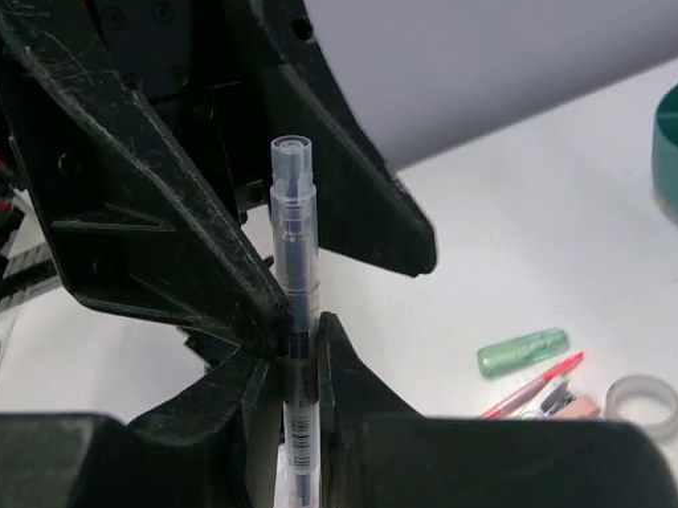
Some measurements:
Where along the depth axis is the surface at 649,102, counting from the camera?
roughly 65.0 cm
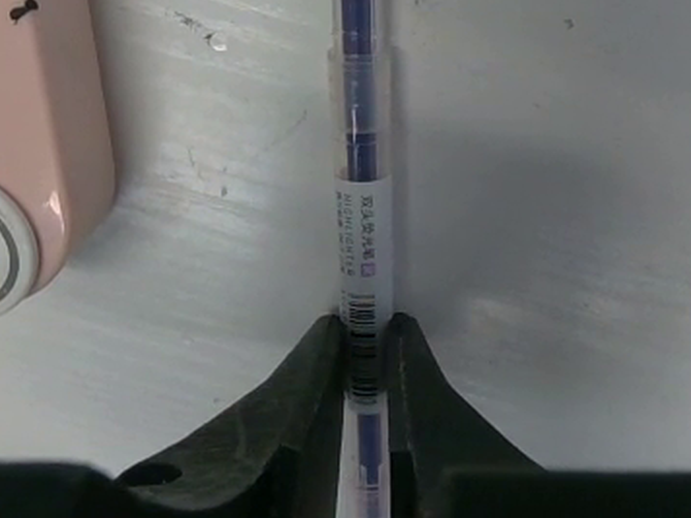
Where along the depth axis is the surface at 427,226, counting from the camera?
roughly 13.8 cm
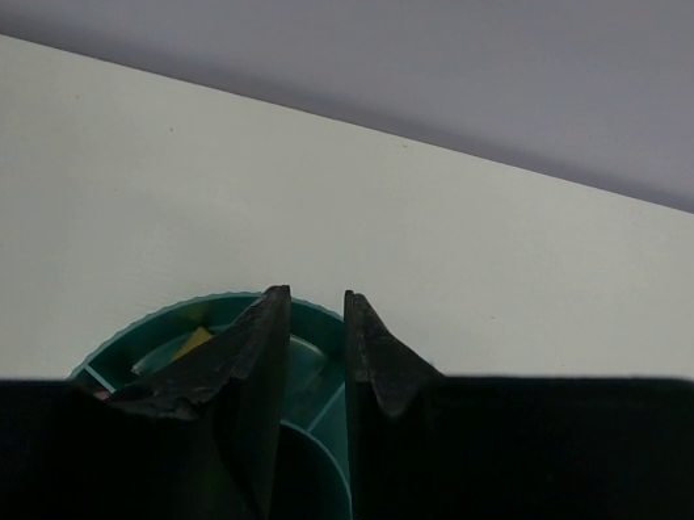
Where along the depth axis is the surface at 465,167, counting from the camera?
roughly 34.2 cm
